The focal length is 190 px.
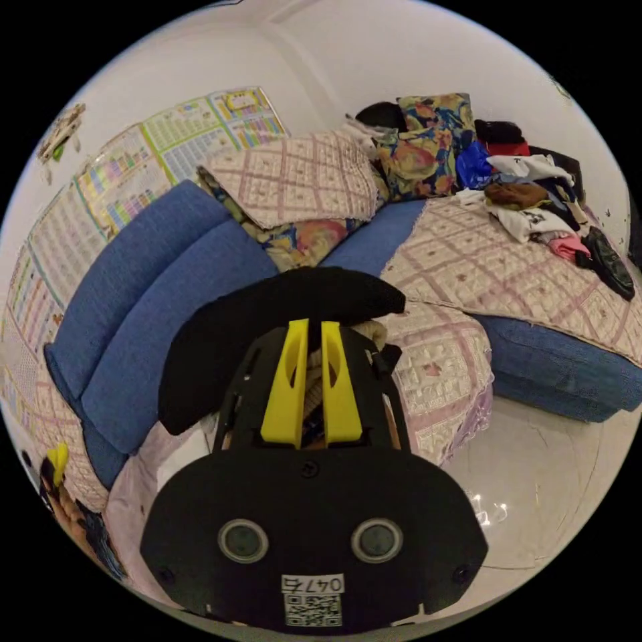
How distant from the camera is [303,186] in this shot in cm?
85.9

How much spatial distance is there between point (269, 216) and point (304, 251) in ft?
0.832

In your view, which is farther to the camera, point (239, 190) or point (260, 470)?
point (239, 190)

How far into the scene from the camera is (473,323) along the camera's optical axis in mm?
411

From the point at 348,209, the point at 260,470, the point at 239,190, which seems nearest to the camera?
the point at 260,470

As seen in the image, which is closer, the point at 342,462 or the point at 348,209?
the point at 342,462

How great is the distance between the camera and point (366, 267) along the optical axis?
2.462 feet

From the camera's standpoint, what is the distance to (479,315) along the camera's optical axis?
42.2 centimetres

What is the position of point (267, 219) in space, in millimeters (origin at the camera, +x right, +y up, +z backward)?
(-275, 528, -806)

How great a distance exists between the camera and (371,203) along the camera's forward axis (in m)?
1.022

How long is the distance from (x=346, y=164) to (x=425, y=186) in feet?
1.777

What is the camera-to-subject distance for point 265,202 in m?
0.795

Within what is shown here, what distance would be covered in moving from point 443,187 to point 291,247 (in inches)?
40.56

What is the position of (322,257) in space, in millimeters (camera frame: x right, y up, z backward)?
(-9, 361, -923)

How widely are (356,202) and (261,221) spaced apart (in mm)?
573

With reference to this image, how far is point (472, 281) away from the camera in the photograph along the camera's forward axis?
0.465 metres

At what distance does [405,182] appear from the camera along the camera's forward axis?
98.1 centimetres

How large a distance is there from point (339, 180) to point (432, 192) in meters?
0.611

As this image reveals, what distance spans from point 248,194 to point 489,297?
1075 mm

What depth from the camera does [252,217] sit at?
2.556 feet

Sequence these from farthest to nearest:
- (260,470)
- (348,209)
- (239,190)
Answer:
(348,209), (239,190), (260,470)

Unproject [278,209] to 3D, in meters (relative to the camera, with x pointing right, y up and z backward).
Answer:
(-0.226, 0.591, -0.823)

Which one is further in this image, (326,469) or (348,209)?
(348,209)
